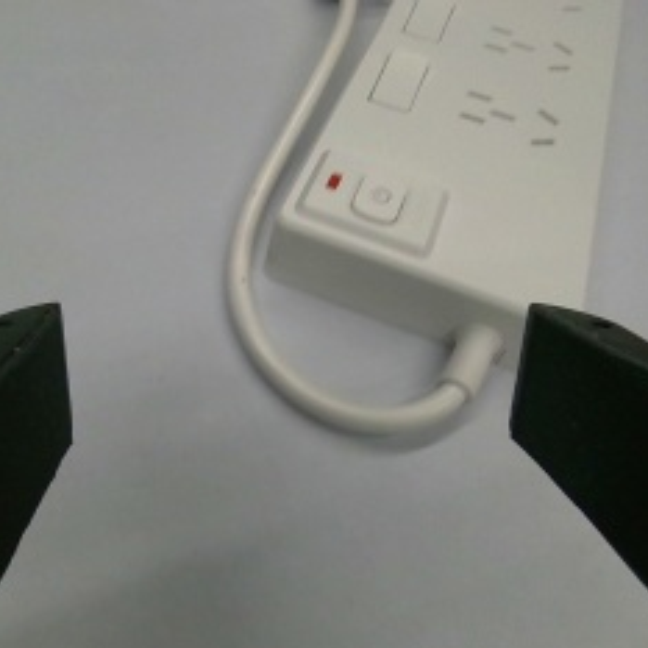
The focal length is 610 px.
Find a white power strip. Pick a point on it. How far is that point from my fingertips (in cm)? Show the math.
Where the fingertips would meet: pixel (304, 374), depth ≈ 11.4 cm
White power strip: pixel (435, 229), depth ≈ 16.7 cm
Forward = object depth - fingertip depth = 16.7 - 11.4 = 5.3 cm
Right of the fingertips ≈ 4.1 cm
Down from the fingertips ≈ -3.7 cm
Straight-line distance = sqrt(forward^2 + right^2 + down^2) = sqrt(5.3^2 + 4.1^2 + (-3.7)^2) = 7.7 cm
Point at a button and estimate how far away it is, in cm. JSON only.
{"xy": [401, 76], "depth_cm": 20.4}
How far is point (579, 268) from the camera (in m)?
0.166
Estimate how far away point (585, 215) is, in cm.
17.7
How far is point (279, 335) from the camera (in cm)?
17.4
